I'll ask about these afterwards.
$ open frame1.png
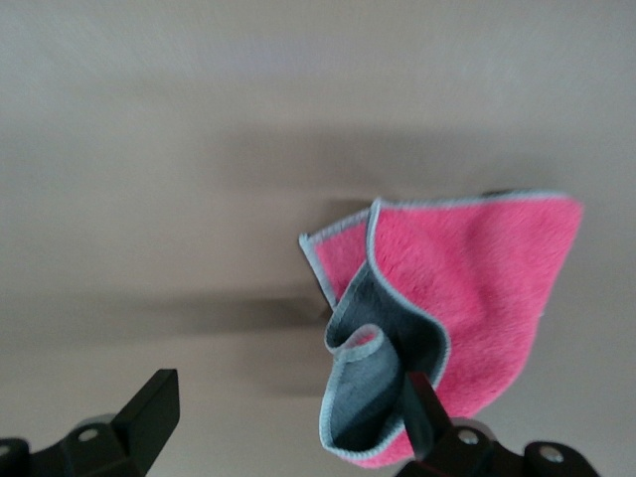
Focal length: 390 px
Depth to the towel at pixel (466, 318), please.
0.225 m
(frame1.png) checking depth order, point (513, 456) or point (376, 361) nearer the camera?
Point (513, 456)
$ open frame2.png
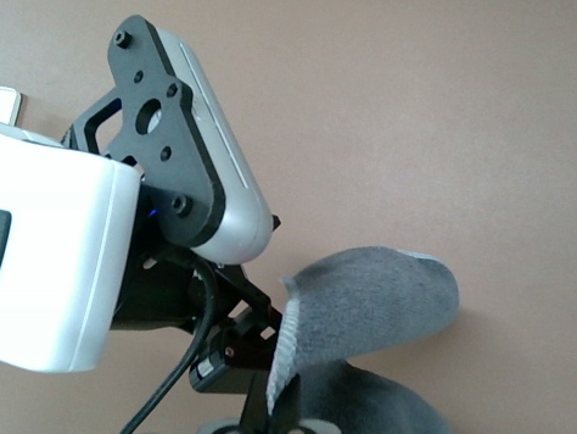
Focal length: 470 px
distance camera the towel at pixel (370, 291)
0.200 m
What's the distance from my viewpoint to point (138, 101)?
0.187 m
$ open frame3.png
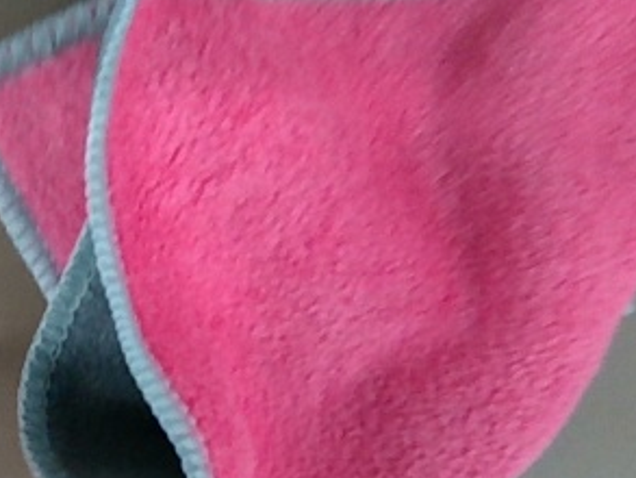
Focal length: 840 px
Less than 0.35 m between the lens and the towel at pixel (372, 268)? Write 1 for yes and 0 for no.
1
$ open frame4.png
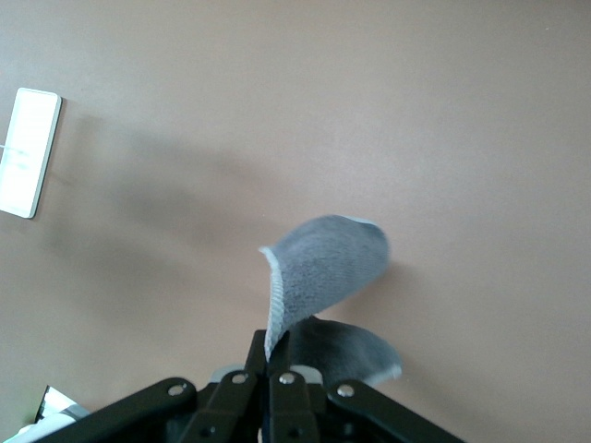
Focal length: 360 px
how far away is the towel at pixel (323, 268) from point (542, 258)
0.380 m
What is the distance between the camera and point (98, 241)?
0.640 m
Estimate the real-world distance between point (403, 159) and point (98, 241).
0.540 m
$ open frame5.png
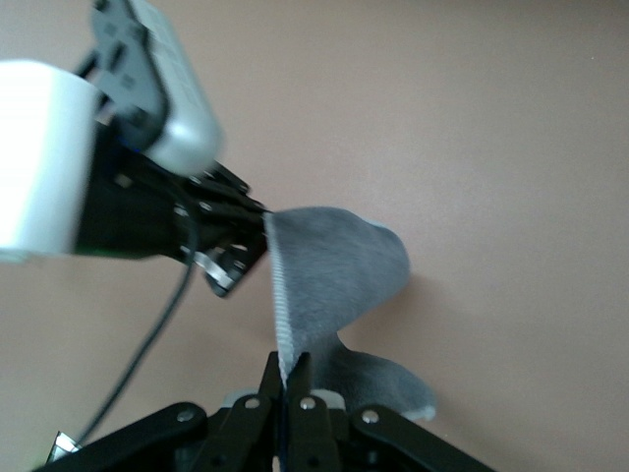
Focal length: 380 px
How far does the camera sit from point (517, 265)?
0.449 m
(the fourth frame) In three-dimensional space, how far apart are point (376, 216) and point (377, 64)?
0.218 m
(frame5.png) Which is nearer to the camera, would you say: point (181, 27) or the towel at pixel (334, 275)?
The towel at pixel (334, 275)
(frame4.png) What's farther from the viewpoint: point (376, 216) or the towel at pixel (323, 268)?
Point (376, 216)
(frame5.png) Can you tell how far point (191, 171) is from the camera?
0.183 m
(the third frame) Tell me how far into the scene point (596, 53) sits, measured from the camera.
0.176 m
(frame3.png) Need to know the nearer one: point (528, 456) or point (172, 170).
Point (172, 170)
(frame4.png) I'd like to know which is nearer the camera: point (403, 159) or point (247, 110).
Point (403, 159)
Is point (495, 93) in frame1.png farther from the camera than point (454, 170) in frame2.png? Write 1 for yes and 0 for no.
0
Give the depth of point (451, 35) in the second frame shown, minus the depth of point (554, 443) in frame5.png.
0.086 m
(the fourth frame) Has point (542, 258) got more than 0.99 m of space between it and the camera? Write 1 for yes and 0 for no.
0
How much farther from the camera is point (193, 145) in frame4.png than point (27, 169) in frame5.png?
0.440 m
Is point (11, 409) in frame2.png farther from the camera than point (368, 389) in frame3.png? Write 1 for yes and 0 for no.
1
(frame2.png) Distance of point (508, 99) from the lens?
0.473 m
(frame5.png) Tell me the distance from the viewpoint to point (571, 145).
0.444 m
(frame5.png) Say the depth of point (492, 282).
0.456 m
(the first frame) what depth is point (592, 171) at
0.234 m
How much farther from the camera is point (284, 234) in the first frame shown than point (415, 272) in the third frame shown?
0.049 m
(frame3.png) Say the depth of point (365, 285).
0.166 m
